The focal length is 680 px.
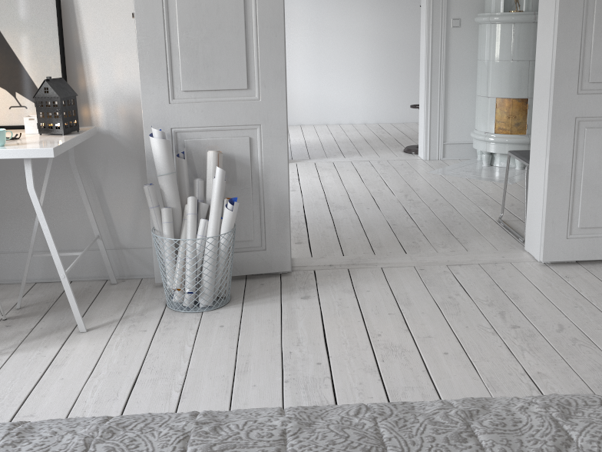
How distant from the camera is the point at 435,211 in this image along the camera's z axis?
4.61 meters

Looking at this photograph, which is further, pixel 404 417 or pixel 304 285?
pixel 304 285

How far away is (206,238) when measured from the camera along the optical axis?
3.07 m

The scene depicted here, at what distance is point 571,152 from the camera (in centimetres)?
334

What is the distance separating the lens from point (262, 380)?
244 centimetres

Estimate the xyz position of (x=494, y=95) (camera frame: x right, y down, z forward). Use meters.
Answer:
(1.69, -1.14, 5.84)

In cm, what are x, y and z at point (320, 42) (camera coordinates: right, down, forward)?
(26, -240, 883)

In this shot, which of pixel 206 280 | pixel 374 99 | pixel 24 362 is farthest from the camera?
pixel 374 99

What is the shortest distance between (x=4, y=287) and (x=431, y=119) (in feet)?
13.8

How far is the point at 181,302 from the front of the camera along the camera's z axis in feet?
10.1

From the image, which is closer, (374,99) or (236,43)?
(236,43)

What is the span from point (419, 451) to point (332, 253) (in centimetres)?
282

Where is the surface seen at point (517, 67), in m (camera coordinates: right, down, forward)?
(1.84, -1.35, 5.67)

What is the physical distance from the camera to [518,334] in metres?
2.73

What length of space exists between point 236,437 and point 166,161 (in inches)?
86.4

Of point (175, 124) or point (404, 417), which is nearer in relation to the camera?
point (404, 417)

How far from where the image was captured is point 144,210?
11.2 feet

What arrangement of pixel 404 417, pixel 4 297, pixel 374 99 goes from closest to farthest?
pixel 404 417, pixel 4 297, pixel 374 99

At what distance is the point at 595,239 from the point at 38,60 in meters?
2.86

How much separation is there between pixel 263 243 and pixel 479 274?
3.59 ft

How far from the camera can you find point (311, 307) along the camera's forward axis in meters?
3.06

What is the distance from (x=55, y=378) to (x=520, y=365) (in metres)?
1.68

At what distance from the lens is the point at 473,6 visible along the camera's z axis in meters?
6.10
